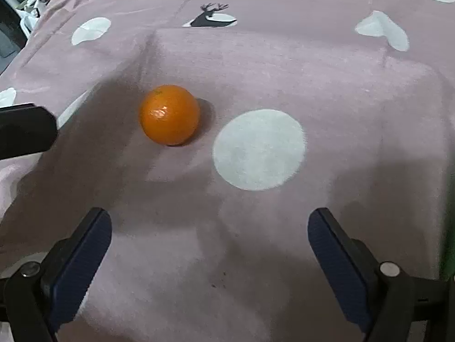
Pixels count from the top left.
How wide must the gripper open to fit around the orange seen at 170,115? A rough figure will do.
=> About 5 centimetres.
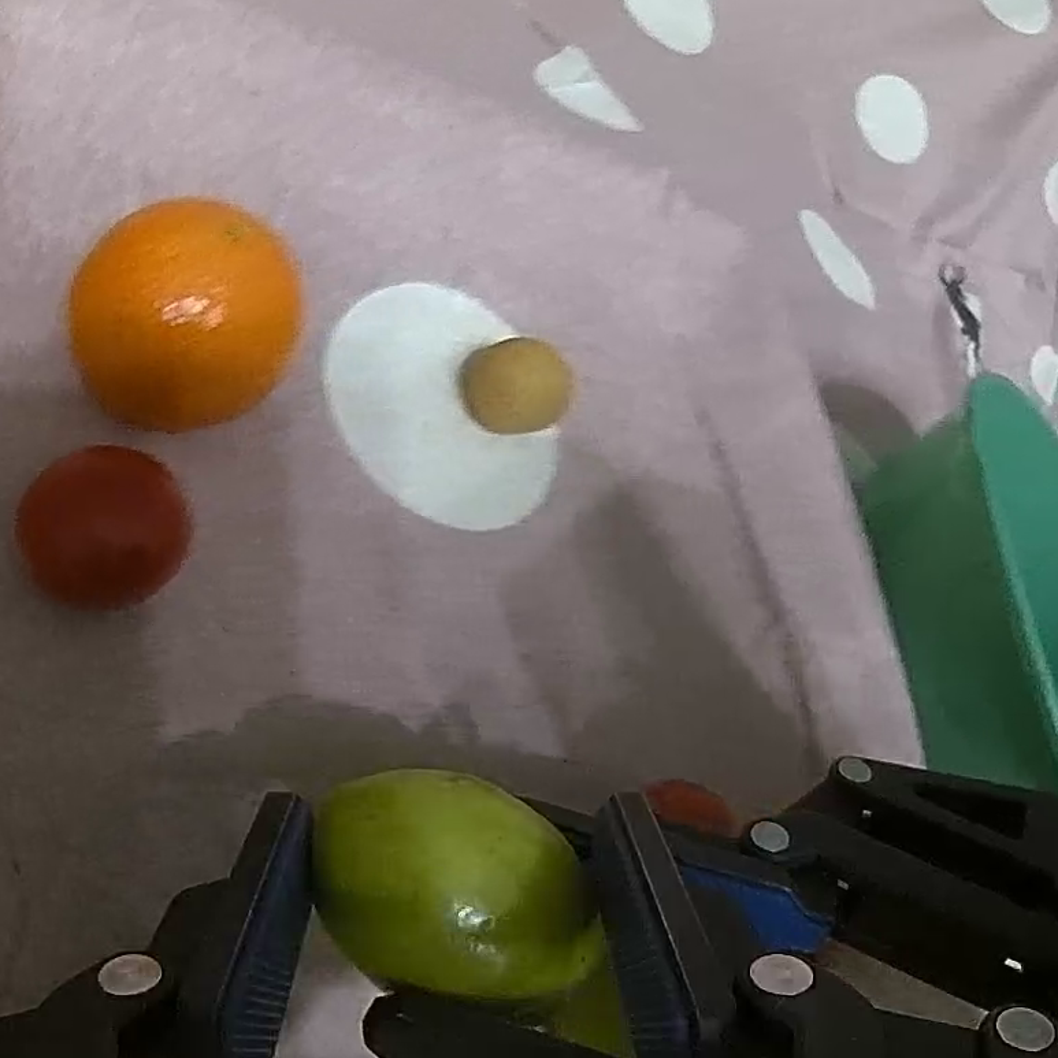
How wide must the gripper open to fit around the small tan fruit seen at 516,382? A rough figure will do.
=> About 3 centimetres.
